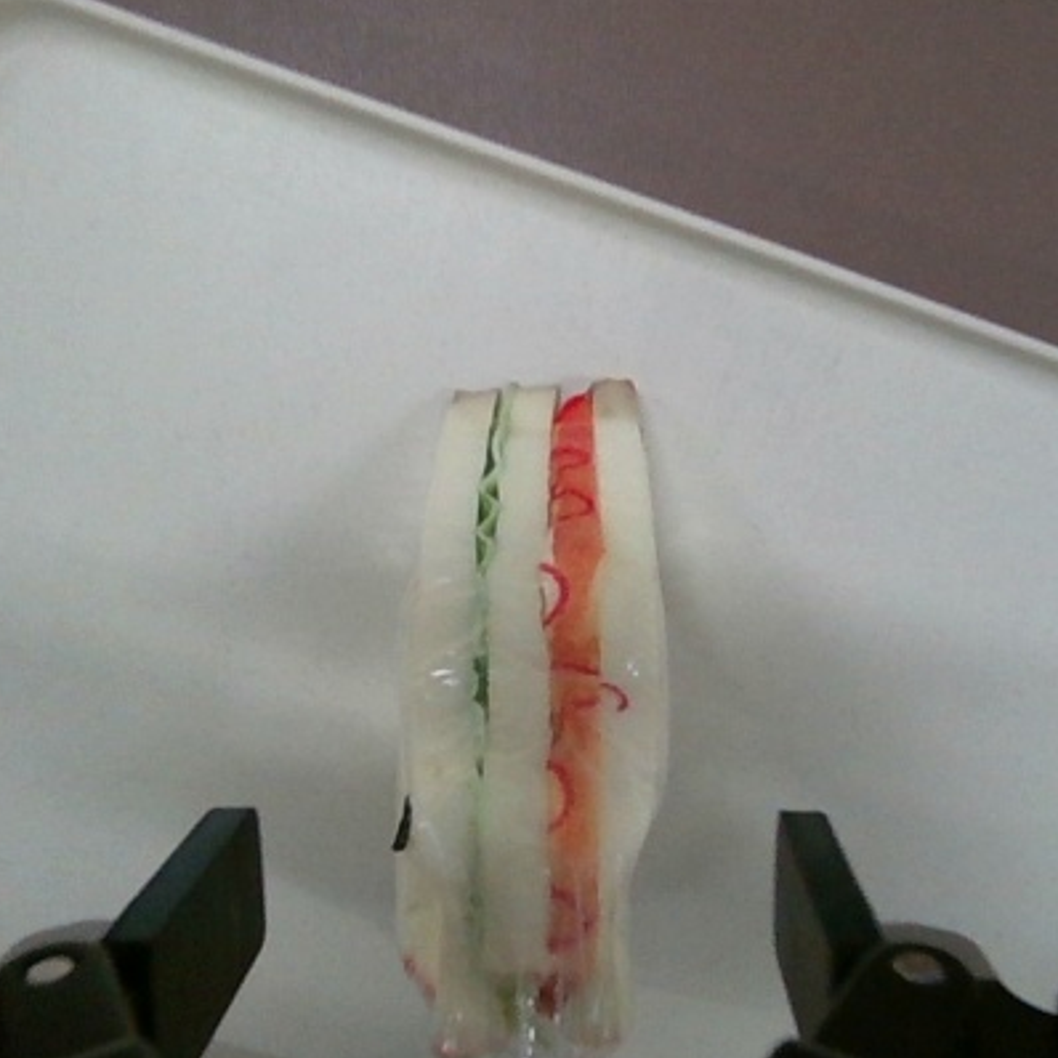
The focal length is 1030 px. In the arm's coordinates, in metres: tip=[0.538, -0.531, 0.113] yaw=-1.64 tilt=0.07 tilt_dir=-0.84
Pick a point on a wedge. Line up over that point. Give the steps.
Wedge: pixel (532, 737)
Where the gripper would land: (528, 769)
Error right in the image ~ 0.001 m
Error up in the image ~ 0.005 m
Image right, in the arm's axes = (cos(yaw), sin(yaw)) = (cos(-1.64), sin(-1.64)) = (-0.069, -0.998)
Image up, in the arm's axes = (-sin(yaw), cos(yaw)) = (0.998, -0.069)
Move = error right * image right + error up * image up = 0.001 * (-0.069, -0.998) + 0.005 * (0.998, -0.069) = (0.005, -0.001) m
Goal = tip + move = (0.538, -0.531) + (0.005, -0.001) = (0.543, -0.532) m
Distance to move = sqrt(0.005**2 + (-0.001)**2) = 0.005 m
Already lined up (within 0.02 m)? 0.005 < 0.02, so yes
